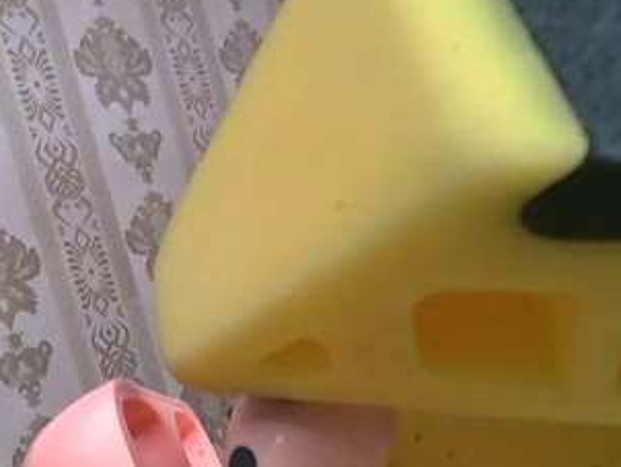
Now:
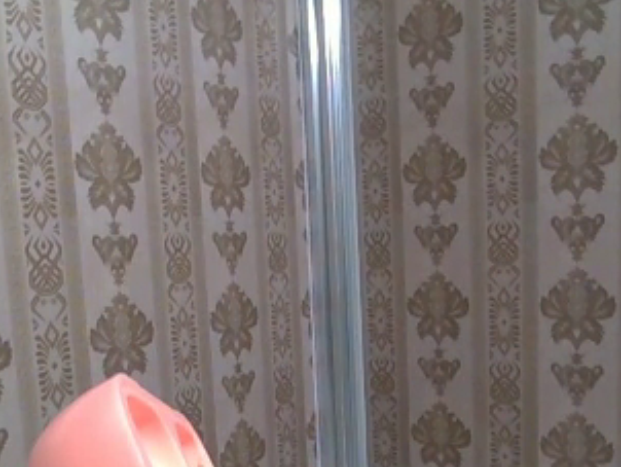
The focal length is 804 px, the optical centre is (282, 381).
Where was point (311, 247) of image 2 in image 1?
hidden
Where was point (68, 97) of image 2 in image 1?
[106, 177]
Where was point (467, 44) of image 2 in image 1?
hidden
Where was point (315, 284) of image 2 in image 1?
hidden
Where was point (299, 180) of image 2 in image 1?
hidden
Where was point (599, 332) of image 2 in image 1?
out of view
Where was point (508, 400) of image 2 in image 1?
out of view
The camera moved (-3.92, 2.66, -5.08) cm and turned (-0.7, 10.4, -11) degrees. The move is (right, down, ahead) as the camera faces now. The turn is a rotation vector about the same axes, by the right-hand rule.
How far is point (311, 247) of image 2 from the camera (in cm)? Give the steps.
In image 1: hidden, so can't triangulate
Depth: about 86.5 cm
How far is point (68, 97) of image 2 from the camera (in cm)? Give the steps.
In image 1: (106, 177)
Lens distortion: small
With the camera's turn undone = (106, 177) rotated by (0.7, -10.4, 11) degrees = (-8, 109)
Shift in x = -8 - 68 = -76 px
Pixels from centre = -8 - 282 = -290 px
Depth = (focal length * move right - pixels from centre * move ahead) / shift = (804 * (-3.92) - (-290) * (-5.08)) / (-76) = (-3151.68 - 1473.2) / (-76) = -4624.88 / (-76) = 60.9 cm
